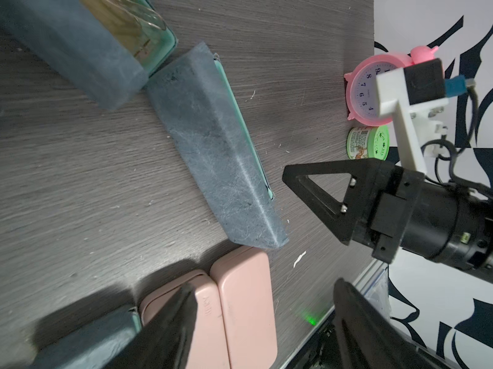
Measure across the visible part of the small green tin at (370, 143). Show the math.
Real size ≈ 8.0 cm
Endpoints: (345, 143), (389, 143)
Size in pixels = 389 - 345 = 44 px
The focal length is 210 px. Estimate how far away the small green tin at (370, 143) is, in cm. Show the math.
Distance from the camera = focal length × real size / size in pixels = 210 × 8.0 / 44 = 38.2 cm
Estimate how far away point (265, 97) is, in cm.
26.4
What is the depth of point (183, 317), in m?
0.082
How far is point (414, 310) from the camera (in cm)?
57.4
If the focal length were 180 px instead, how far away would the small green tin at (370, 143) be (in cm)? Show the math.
Distance from the camera = focal length × real size / size in pixels = 180 × 8.0 / 44 = 32.7 cm
